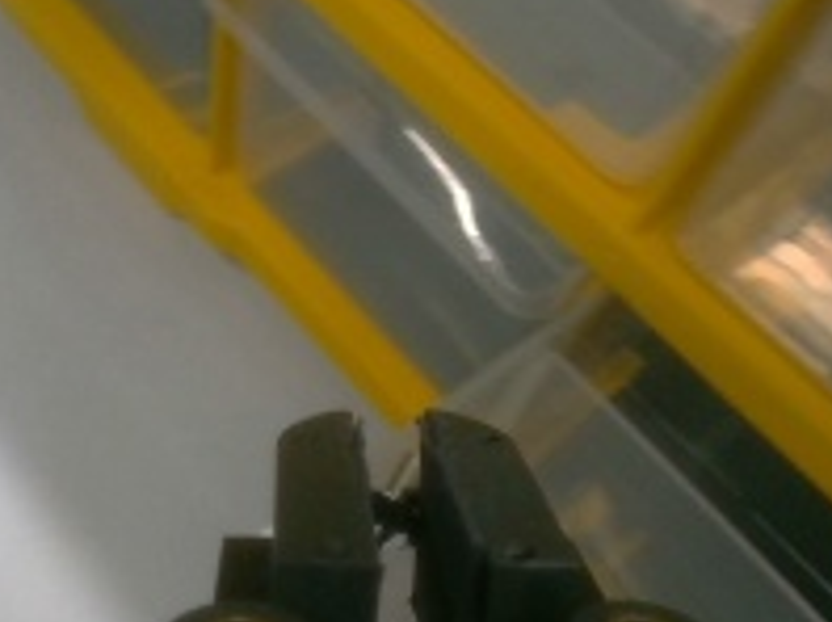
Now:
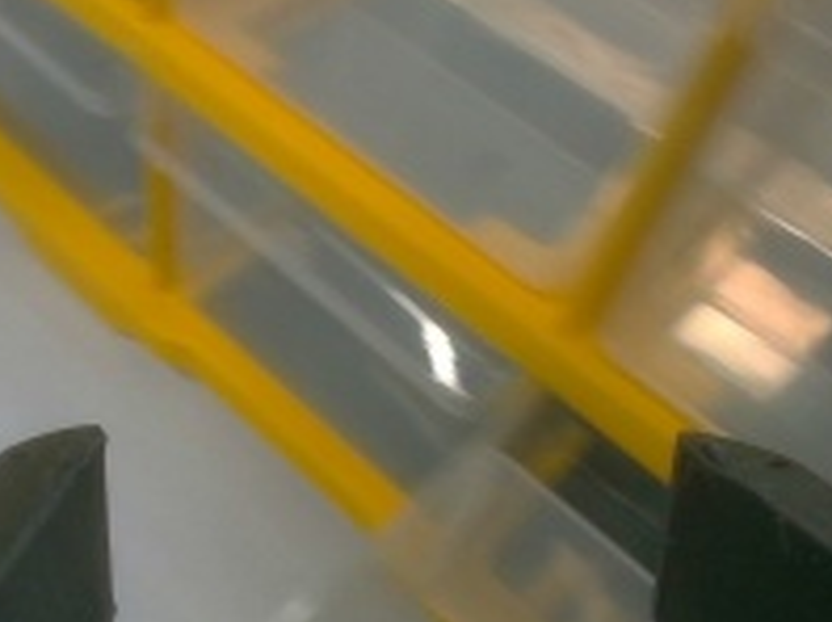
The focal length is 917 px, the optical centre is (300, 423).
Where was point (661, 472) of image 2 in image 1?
[729, 393]
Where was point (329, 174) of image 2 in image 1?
[406, 44]
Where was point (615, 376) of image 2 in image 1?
[689, 281]
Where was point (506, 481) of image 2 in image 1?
[558, 384]
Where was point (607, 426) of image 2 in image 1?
[672, 335]
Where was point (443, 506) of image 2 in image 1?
[488, 403]
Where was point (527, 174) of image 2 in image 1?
[621, 50]
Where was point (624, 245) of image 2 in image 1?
[718, 133]
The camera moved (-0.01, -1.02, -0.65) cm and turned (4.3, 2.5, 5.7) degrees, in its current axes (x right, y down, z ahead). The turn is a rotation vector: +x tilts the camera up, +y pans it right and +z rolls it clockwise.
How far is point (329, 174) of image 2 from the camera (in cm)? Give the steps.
Match in image 1: (406, 44)
Lens distortion: small
Without the rotation = (406, 44) rotated by (-4.3, -2.5, -5.7) degrees = (330, 117)
Shift in y = 117 − 174 = -57 px
Pixels from centre = 117 − 423 = -306 px
Depth = (focal length × move down − pixels from centre × move ahead) ÷ shift = (917 × (-1.02) − (-306) × (-0.65)) ÷ (-57) = (-935.34 − 198.9) ÷ (-57) = -1134.24 ÷ (-57) = 19.9 cm
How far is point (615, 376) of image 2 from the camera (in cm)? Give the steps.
Match in image 1: (689, 281)
Lens distortion: small
Without the rotation = (689, 281) rotated by (-4.3, -2.5, -5.7) degrees = (627, 318)
Shift in y = 318 − 376 = -58 px
Pixels from centre = 318 − 423 = -105 px
Depth = (focal length × move down − pixels from centre × move ahead) ÷ shift = (917 × (-1.02) − (-105) × (-0.65)) ÷ (-58) = (-935.34 − 68.25) ÷ (-58) = -1003.59 ÷ (-58) = 17.3 cm
